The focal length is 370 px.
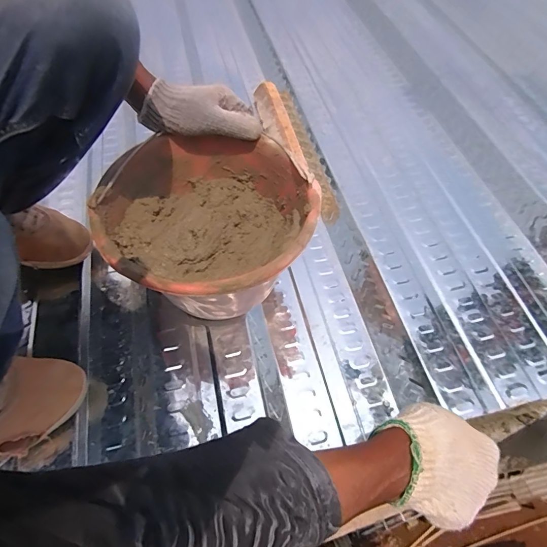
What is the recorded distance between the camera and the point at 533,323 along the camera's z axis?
550 millimetres

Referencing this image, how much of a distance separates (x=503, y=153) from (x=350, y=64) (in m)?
0.490

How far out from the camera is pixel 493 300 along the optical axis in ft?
1.875

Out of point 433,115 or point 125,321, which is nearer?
point 125,321

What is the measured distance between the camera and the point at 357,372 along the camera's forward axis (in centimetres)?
51.0

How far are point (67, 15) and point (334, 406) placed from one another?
0.483 meters

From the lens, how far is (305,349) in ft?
1.726

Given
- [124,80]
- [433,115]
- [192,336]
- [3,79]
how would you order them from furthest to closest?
[433,115]
[192,336]
[124,80]
[3,79]

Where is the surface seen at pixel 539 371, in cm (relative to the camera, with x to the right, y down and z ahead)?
(37.4, 13.8, 51.4)

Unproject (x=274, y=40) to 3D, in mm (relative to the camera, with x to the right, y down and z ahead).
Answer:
(3, -579, 907)

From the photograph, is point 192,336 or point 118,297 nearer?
point 192,336

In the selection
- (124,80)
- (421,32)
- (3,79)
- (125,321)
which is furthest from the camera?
(421,32)

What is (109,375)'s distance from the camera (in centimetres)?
50.2

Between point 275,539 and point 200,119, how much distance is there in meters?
0.421

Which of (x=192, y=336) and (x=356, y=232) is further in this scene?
(x=356, y=232)

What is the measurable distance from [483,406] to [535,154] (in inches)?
20.72

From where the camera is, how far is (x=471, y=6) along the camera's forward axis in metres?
1.040

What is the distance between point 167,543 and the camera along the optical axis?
203 millimetres

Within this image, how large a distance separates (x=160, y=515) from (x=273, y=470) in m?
0.082

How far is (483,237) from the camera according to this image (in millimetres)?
651

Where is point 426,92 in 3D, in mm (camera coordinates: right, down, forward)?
(350, -414, 835)

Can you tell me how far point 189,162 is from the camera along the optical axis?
19.69 inches

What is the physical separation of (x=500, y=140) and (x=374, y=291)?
43.3cm
